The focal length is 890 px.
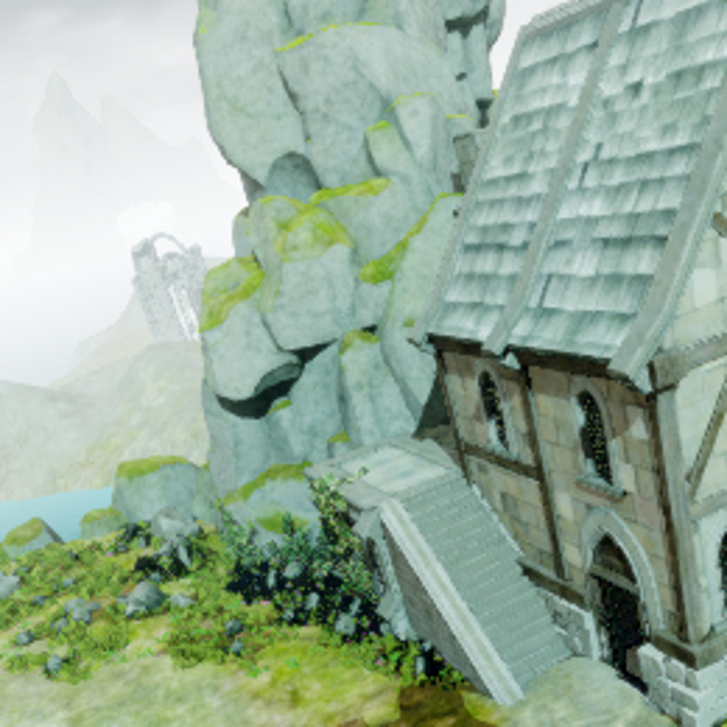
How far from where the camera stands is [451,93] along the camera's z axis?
31296 mm

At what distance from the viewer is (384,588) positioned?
2499cm

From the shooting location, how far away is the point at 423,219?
29.2m

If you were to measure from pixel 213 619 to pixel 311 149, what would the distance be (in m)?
15.0

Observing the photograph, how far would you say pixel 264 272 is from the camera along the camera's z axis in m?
29.7

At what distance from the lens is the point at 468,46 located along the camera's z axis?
48.7 metres

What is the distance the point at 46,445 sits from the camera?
77.0 meters

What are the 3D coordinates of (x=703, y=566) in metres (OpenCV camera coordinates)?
(6.40, 3.77, 15.85)

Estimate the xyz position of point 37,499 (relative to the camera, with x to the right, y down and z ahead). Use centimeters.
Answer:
(-2573, 1144, 7460)

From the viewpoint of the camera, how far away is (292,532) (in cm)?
2987

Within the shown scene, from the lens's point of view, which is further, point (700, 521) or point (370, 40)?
point (370, 40)

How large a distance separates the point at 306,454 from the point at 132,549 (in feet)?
23.9

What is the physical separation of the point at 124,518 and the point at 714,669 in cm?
2476

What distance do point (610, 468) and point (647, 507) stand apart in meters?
1.11

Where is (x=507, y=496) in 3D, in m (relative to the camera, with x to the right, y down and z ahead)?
(3.55, 3.29, 21.54)

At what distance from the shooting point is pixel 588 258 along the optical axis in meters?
17.3

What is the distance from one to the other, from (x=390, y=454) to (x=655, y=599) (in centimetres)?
1158

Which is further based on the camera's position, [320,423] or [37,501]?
[37,501]

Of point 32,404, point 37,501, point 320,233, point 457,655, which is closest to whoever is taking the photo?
point 457,655

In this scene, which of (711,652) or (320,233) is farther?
(320,233)

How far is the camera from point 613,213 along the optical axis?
17.1 m

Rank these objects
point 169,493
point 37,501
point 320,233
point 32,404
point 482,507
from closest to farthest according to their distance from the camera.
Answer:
point 482,507
point 320,233
point 169,493
point 37,501
point 32,404

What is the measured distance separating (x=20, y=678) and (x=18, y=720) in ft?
6.91
